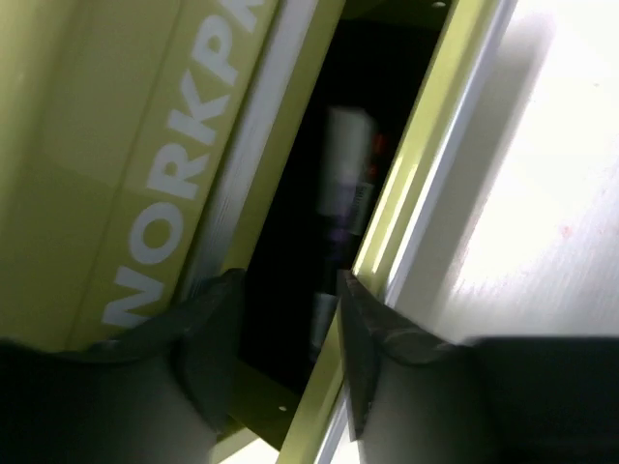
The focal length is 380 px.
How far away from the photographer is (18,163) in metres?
0.070

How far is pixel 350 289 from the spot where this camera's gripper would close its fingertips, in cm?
3.7

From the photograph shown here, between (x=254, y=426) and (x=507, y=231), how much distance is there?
0.544 ft

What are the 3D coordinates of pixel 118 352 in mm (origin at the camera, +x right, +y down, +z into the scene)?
(-34, 21, 69)

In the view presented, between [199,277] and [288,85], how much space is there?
0.275 ft

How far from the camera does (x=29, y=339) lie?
0.082 metres

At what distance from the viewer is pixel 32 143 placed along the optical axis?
7.1cm

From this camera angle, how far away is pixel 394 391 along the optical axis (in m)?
0.060

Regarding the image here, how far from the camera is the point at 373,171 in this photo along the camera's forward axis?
21.2cm

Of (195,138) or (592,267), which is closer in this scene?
(195,138)

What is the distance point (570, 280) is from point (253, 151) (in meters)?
0.172

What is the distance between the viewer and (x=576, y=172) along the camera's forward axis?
194 mm

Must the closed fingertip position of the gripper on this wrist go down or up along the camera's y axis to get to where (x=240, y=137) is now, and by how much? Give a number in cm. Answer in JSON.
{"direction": "up", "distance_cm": 4.7}

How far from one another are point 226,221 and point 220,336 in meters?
0.037

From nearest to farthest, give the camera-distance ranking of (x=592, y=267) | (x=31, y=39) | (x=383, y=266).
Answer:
1. (x=31, y=39)
2. (x=383, y=266)
3. (x=592, y=267)

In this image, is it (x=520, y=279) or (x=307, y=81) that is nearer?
(x=307, y=81)

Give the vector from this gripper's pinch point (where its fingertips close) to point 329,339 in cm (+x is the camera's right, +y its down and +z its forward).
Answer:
(1.7, 2.7, 1.0)

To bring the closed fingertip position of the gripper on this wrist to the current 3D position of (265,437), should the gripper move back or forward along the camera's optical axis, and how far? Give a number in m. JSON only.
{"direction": "forward", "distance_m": 0.027}

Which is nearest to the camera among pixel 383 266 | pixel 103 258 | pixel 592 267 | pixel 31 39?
pixel 31 39

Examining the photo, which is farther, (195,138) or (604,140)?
(604,140)

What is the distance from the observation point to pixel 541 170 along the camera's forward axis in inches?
7.92

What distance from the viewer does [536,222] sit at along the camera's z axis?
0.200 m

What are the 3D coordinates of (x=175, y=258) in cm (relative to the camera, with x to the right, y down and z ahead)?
(-3.7, 0.7, 11.1)

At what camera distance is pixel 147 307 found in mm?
109

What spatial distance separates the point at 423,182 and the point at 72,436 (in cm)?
14.0

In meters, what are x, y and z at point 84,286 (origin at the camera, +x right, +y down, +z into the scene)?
(-0.052, 0.012, 0.089)
